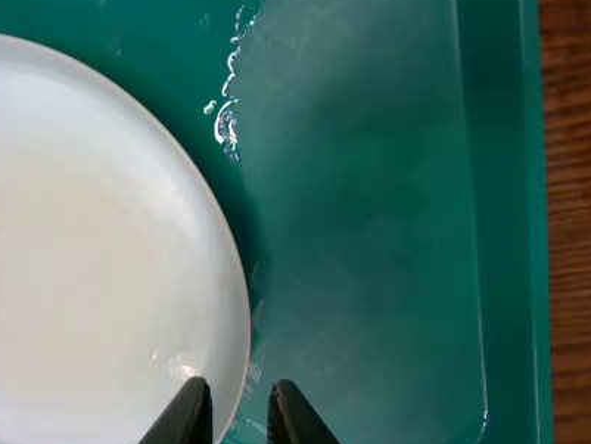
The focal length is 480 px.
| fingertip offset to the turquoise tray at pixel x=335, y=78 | Right: 3 centimeters, then up: 5 centimeters, then forward: 8 centimeters. |
